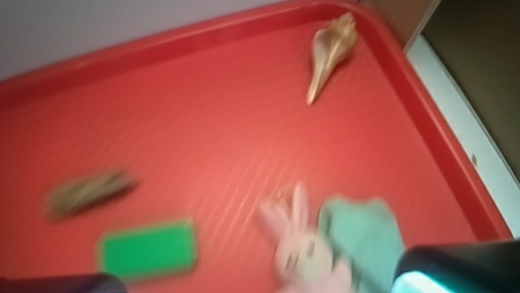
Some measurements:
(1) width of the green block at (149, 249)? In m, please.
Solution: About 0.036 metres.
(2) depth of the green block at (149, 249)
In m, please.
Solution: About 0.228 metres.
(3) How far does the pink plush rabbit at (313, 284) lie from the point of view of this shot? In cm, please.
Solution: About 21.2 centimetres.
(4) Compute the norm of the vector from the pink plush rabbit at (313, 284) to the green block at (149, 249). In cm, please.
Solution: About 11.2 centimetres.
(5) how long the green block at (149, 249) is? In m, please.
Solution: About 0.069 metres.
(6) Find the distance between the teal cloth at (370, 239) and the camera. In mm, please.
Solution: About 225 millimetres.
